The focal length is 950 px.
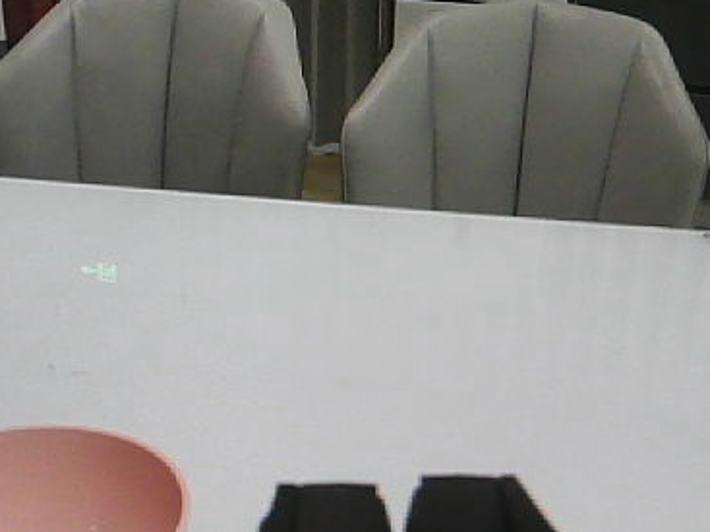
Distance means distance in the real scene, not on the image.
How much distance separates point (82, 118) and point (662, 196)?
83.7 cm

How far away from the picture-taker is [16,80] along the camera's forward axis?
1373mm

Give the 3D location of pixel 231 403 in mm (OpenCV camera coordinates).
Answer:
(-72, 80, 551)

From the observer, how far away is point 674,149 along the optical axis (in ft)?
3.921

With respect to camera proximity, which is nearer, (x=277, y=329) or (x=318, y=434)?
(x=318, y=434)

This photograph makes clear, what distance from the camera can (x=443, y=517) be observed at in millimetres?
111

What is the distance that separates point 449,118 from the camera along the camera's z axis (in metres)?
1.327

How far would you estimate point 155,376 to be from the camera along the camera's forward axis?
0.579m

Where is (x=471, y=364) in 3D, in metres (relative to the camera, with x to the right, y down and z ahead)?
(0.074, 0.063, 0.606)

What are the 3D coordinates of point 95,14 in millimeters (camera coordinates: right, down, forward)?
(-381, -369, 1428)

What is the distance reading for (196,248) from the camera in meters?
0.796

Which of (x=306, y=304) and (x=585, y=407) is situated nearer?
(x=585, y=407)

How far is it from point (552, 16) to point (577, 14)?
1.34 inches

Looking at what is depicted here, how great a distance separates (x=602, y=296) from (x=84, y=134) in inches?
37.61

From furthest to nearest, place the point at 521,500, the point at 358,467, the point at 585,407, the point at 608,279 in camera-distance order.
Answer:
the point at 608,279 > the point at 585,407 > the point at 358,467 > the point at 521,500

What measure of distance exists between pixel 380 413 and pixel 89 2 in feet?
3.546

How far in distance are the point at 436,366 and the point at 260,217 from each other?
1.076ft

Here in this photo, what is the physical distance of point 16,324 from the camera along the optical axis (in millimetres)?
646

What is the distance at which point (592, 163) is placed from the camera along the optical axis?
50.72 inches

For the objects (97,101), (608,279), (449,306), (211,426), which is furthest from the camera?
(97,101)

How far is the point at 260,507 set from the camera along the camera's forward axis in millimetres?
454

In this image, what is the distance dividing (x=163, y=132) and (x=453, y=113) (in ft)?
1.466
